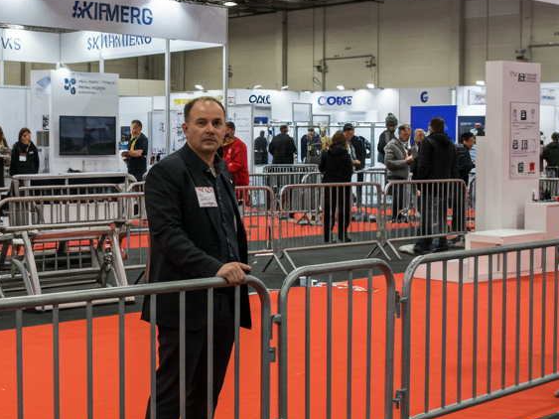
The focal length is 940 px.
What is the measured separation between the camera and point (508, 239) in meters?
11.3

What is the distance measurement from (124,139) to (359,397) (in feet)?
66.9

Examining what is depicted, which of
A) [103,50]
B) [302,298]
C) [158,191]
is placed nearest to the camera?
[158,191]

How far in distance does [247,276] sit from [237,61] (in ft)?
107

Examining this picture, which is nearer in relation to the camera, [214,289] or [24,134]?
[214,289]

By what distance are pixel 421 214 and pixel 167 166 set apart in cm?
876

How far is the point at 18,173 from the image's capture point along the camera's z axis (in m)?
13.3

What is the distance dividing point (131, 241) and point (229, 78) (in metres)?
22.0

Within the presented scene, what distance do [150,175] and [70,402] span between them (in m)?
2.08

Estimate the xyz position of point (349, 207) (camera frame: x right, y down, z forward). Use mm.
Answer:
(929, -32, 13020)

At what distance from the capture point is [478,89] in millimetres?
25754

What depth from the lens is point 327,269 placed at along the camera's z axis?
14.6 feet

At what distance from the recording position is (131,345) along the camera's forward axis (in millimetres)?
7070

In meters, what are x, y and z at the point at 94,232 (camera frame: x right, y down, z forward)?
(-1.70, 0.21, 8.52)

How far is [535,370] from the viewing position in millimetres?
6767

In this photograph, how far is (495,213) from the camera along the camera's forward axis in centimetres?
1224

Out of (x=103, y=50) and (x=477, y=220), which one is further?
(x=103, y=50)

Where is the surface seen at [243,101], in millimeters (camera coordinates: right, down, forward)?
(-1018, -3004, 26359)

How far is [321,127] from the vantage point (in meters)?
27.0

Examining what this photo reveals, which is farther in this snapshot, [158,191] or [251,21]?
[251,21]

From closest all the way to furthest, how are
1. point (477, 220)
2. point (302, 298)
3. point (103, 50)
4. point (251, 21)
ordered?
point (302, 298) < point (477, 220) < point (103, 50) < point (251, 21)

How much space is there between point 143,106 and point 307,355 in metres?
23.4

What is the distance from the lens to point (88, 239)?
363 inches
